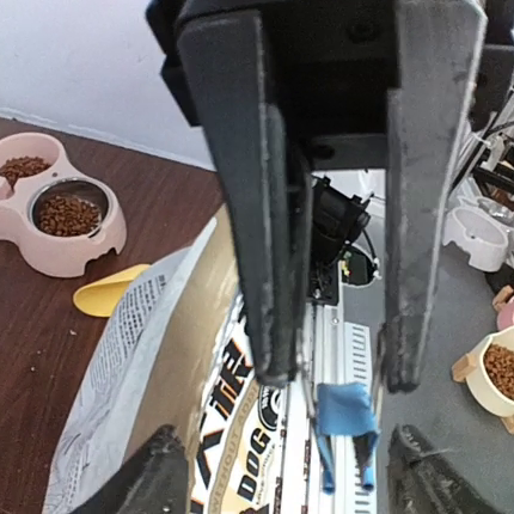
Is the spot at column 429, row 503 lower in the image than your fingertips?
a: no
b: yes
b: yes
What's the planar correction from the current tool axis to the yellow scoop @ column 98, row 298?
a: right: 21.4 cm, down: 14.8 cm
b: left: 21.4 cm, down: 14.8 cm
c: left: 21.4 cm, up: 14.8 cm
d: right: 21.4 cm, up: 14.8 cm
b: left: 21.4 cm, down: 14.8 cm
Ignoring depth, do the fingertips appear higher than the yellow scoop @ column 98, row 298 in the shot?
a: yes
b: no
b: no
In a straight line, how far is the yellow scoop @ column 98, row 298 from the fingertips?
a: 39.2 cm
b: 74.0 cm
a: 39.2 cm
